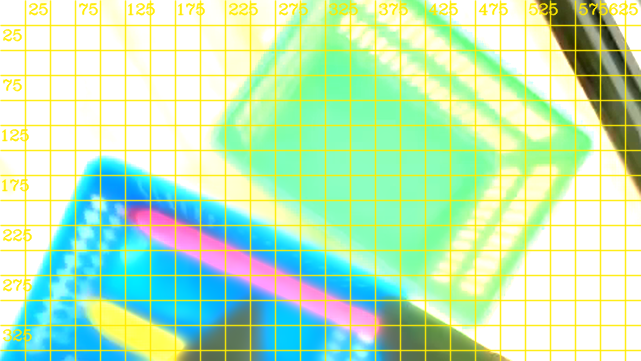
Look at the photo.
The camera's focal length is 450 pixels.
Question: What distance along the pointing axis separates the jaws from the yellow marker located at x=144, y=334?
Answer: around 9.5 cm

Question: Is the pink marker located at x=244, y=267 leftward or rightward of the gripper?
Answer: left

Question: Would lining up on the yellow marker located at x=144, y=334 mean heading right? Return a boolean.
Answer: false

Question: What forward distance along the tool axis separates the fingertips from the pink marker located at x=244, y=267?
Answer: around 10.0 cm

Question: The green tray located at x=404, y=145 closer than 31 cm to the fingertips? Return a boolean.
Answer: true

